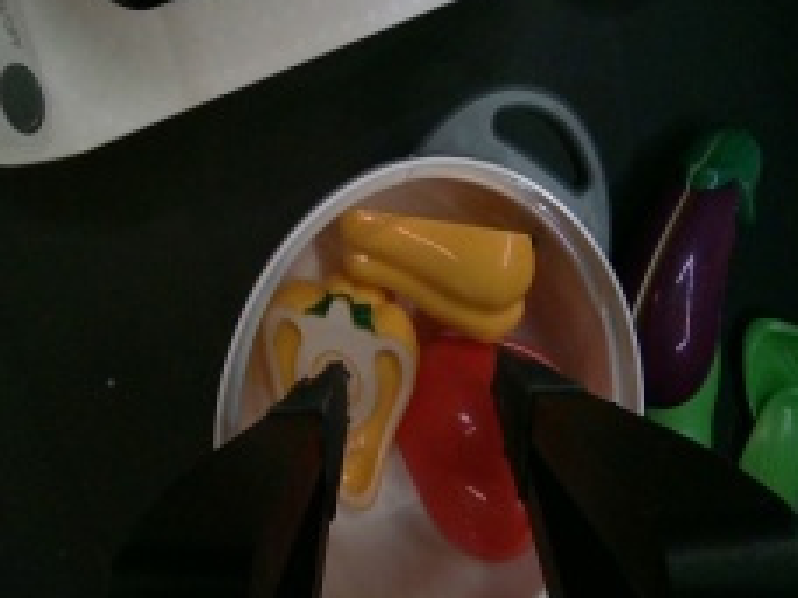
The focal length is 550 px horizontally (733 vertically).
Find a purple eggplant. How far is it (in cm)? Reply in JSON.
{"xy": [680, 299], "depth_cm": 19.0}
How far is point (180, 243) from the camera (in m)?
0.182
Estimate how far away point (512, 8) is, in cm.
19.1
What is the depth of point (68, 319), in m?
0.179
